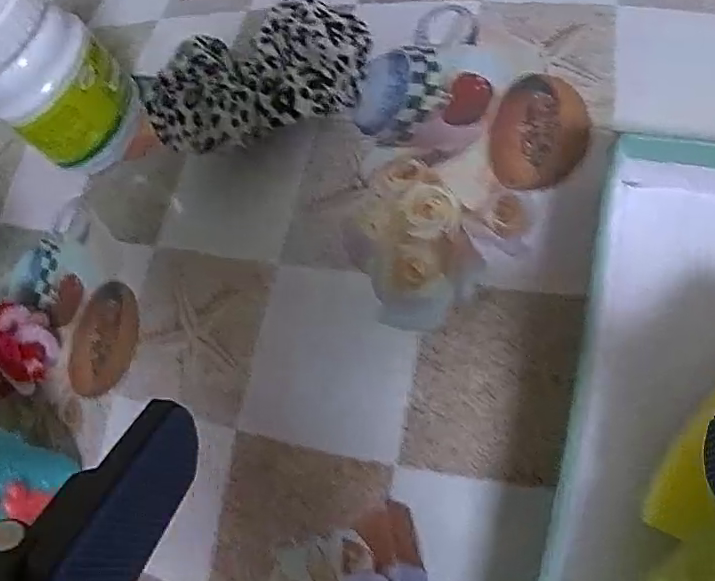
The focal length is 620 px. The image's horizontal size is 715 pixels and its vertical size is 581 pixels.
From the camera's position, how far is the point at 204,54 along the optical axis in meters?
0.231

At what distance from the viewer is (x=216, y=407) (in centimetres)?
23.2

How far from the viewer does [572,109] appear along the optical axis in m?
0.225

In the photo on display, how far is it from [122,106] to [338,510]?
0.206 meters

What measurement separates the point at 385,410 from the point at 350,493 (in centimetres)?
3.2

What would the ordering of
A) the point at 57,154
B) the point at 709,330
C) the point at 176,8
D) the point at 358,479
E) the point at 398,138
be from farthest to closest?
the point at 176,8
the point at 57,154
the point at 398,138
the point at 358,479
the point at 709,330

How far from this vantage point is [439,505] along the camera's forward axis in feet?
0.644

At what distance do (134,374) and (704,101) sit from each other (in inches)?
10.23

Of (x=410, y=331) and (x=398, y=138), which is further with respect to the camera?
(x=398, y=138)

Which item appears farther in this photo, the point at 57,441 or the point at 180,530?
the point at 57,441

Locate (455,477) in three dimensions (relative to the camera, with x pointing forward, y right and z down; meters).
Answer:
(0.198, 0.031, 0.063)

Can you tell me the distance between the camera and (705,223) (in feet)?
0.628

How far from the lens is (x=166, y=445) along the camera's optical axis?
0.101m

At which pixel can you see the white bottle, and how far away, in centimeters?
(45, 97), 23.4 centimeters

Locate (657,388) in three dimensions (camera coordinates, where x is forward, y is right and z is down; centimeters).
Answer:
(18.2, 9.6, 3.4)

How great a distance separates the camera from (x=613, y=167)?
0.587 ft

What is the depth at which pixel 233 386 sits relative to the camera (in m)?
0.232

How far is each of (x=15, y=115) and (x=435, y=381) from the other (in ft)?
0.691
